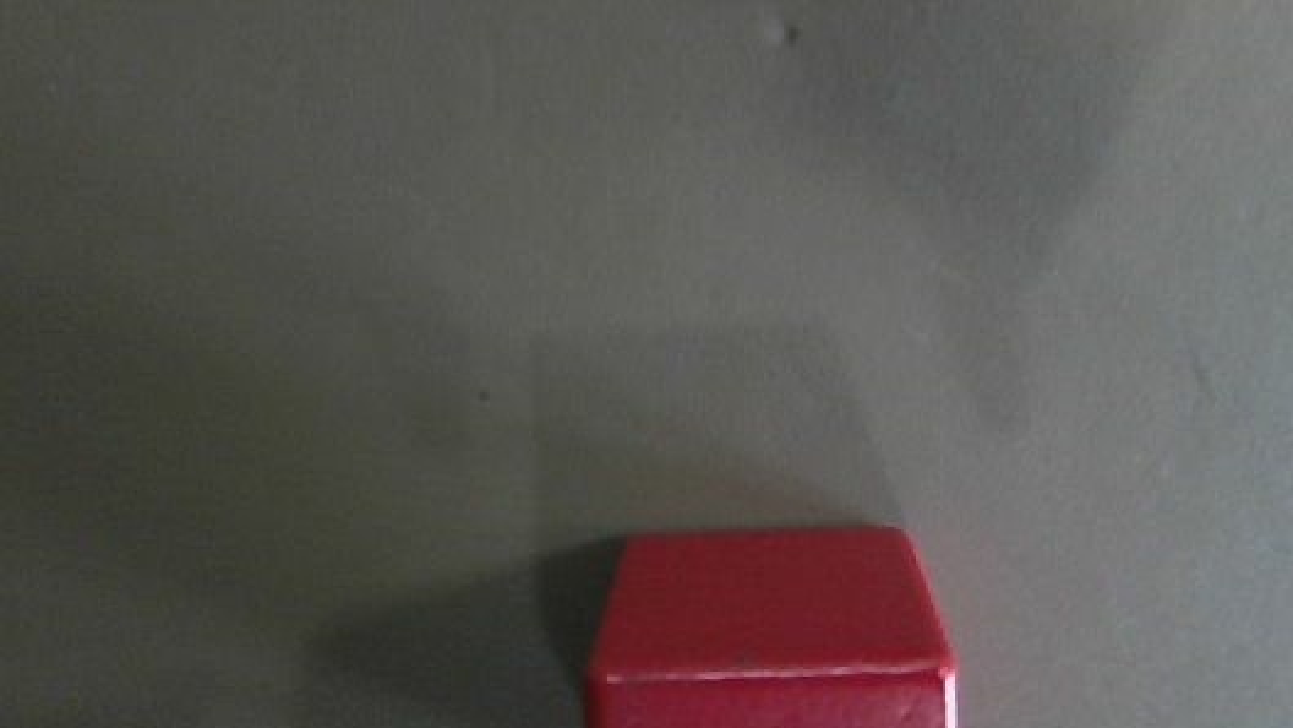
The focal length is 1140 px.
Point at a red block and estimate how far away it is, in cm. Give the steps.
Pixel: (760, 655)
Edge pixels: (593, 655), (951, 655)
Size in the image = 951 − 593 = 358 px
Real size ≈ 4.8 cm
Depth = focal length × real size / size in the image = 1140 × 4.8 / 358 = 15.3 cm
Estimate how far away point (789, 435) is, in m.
0.195
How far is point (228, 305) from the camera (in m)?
0.190
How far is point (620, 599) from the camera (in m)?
0.169
